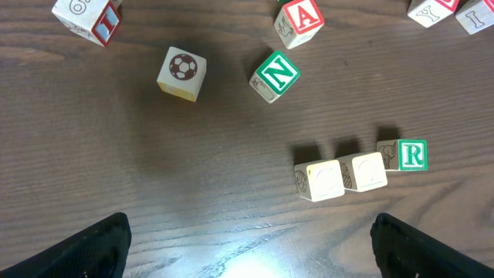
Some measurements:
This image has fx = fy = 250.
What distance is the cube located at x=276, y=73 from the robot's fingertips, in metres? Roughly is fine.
0.14 metres
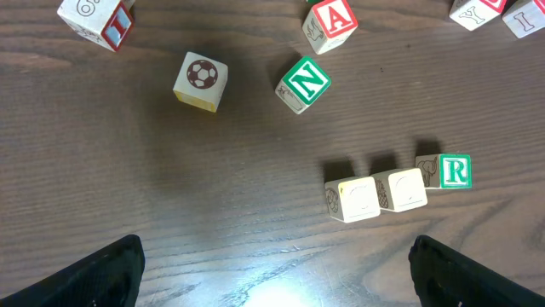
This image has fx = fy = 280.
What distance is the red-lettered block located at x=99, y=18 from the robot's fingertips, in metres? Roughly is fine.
0.19 metres
